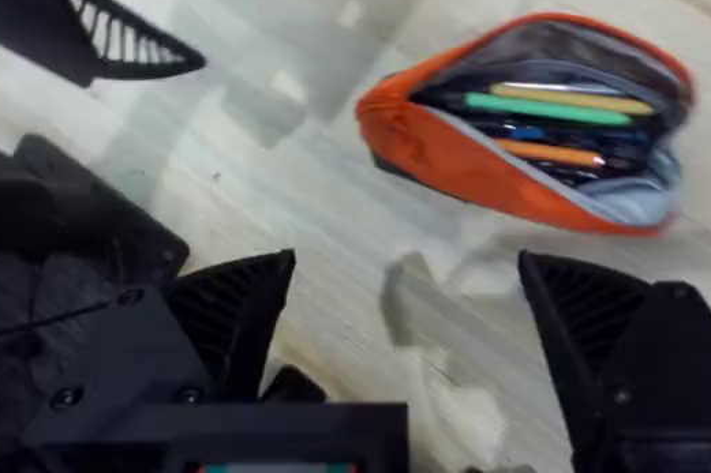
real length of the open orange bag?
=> 20.4 cm
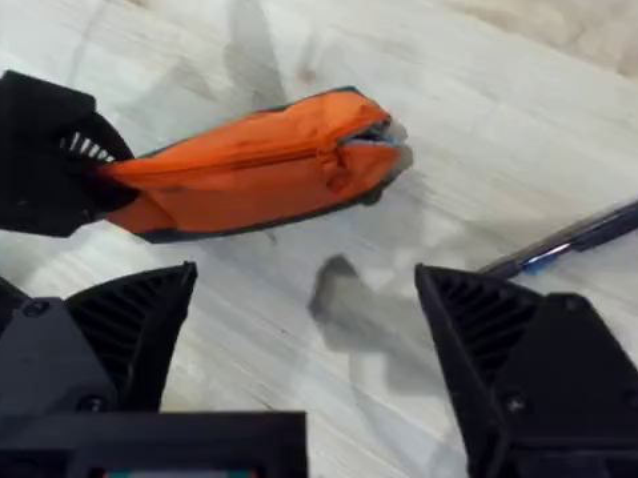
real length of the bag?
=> 19.9 cm
